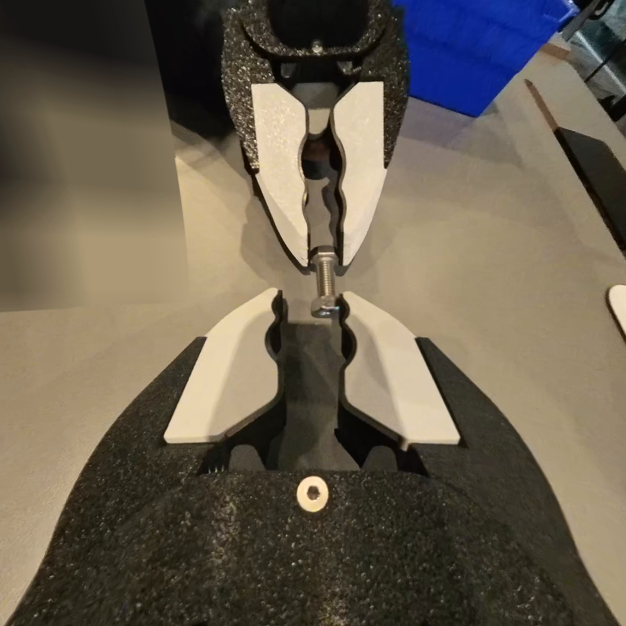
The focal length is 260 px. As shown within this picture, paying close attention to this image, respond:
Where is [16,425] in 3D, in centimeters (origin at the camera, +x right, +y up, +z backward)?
(-12.7, -4.8, -11.3)

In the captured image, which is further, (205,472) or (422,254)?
(422,254)

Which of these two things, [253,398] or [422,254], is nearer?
[253,398]

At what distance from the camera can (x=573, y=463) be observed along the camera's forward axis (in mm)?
170

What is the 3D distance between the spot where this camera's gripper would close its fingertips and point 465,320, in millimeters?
128

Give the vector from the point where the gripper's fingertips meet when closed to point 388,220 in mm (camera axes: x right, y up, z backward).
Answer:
(63, 67, -77)

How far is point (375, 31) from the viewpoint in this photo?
0.413 feet

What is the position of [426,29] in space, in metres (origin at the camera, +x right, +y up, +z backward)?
(0.110, 0.275, -0.255)

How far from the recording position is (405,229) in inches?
8.69

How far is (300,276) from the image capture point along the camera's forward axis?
6.98 inches

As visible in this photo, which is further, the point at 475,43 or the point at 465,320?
the point at 475,43

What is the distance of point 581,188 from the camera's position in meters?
0.328

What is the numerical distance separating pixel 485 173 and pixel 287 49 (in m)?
0.258

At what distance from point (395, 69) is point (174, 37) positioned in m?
0.159

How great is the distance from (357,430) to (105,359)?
13.0 cm

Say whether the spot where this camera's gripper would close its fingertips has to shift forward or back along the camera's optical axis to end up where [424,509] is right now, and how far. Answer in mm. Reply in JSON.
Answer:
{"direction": "back", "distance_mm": 96}

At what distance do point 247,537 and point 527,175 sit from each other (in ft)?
1.383

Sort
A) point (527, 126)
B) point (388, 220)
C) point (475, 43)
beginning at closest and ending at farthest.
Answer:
point (388, 220)
point (475, 43)
point (527, 126)

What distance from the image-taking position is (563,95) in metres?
0.449

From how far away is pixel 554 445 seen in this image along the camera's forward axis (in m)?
0.172

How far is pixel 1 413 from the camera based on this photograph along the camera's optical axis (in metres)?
0.113

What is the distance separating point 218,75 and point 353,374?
246mm

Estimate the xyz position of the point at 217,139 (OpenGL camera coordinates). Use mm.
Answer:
(-76, 138, -209)

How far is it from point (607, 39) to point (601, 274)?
210.43 inches

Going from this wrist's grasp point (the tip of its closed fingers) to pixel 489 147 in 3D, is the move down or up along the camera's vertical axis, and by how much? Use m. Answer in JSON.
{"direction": "up", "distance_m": 0.186}

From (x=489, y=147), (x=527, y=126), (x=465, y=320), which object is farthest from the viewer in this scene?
(x=527, y=126)

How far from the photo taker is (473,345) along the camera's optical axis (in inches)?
7.46
